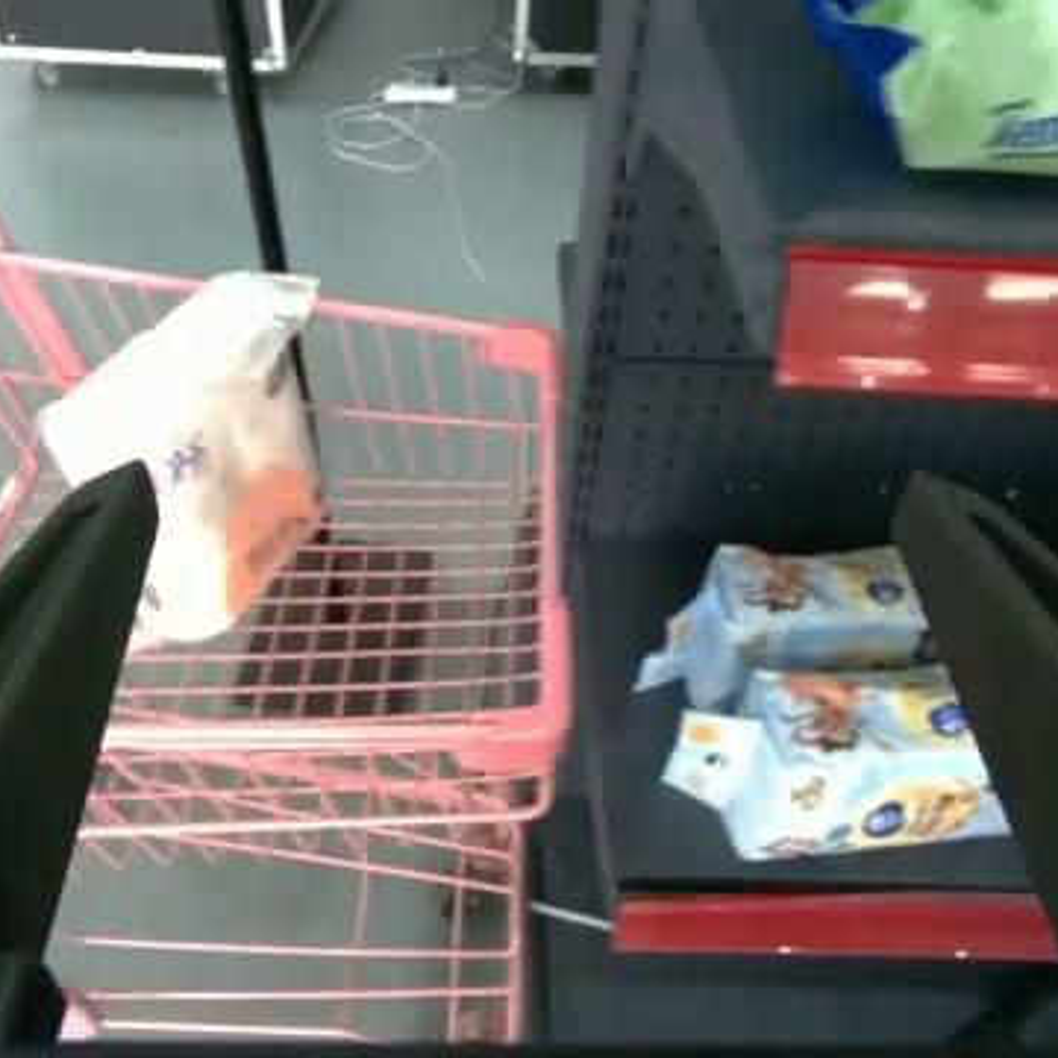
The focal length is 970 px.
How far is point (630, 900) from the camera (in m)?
0.585
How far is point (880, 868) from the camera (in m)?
0.582
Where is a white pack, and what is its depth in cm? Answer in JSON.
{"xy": [189, 407], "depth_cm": 53.9}
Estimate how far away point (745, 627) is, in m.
0.594
